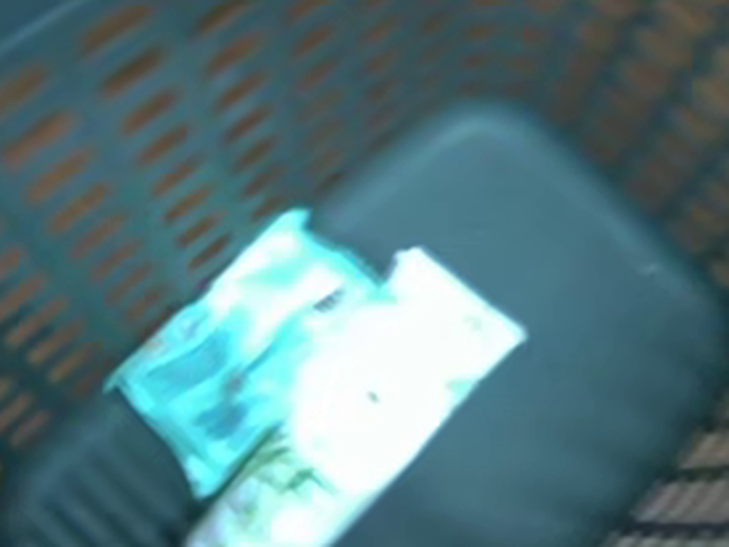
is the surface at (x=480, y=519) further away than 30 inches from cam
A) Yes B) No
B
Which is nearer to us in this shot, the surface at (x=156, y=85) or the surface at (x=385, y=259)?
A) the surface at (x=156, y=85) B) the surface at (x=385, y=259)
A
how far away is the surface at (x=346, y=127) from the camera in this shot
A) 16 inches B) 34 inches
A
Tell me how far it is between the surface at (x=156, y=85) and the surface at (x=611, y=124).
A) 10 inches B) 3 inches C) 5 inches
A
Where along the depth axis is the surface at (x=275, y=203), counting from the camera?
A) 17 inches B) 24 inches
A
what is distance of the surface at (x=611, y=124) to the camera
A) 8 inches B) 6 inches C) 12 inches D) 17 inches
D
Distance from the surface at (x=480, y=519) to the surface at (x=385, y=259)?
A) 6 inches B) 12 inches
A
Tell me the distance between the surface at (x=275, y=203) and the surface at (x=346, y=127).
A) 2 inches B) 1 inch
A
